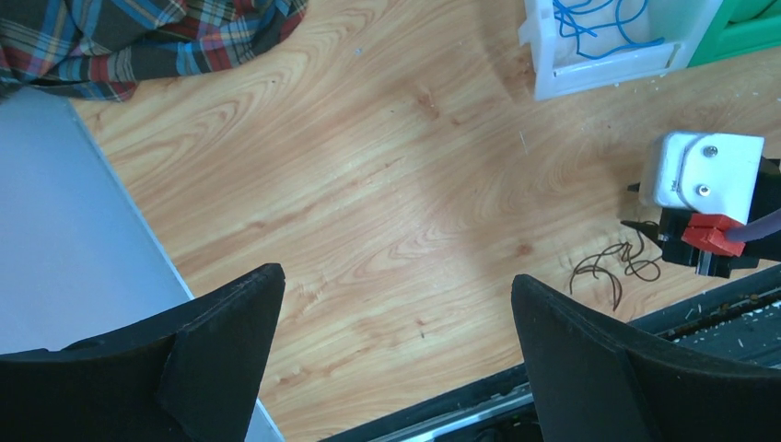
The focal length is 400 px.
<question>how far in front of the tool tip is the plaid cloth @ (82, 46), along the approach
Measure in centimeters. Roughly is fine. Say it as you would aloud.</question>
<answer>Twenty-seven centimetres</answer>
<question>Tell me if the plaid cloth is further right than the fingers. (yes/no)</question>
<answer>No</answer>
